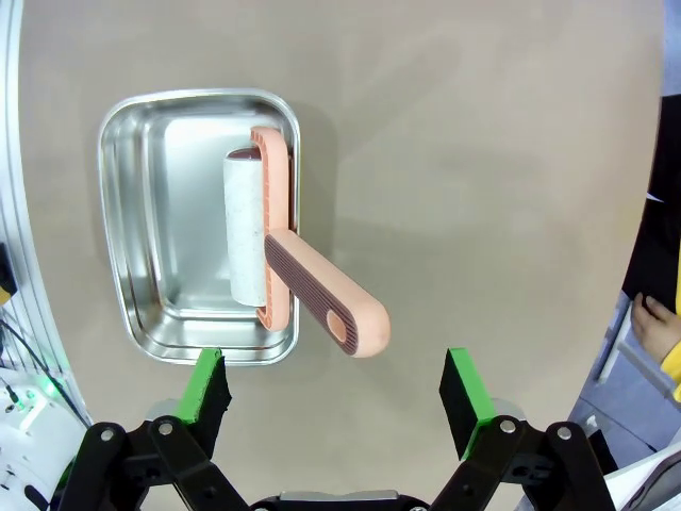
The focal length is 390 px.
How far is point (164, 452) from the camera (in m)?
0.081
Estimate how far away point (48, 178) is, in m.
0.250
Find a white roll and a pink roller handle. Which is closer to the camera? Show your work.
White roll: pixel (242, 167), depth ≈ 22.4 cm
Pink roller handle: pixel (351, 314), depth ≈ 14.8 cm
Depths: 14.8 < 22.4
Closer to the camera: pink roller handle
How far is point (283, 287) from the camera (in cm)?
24.6
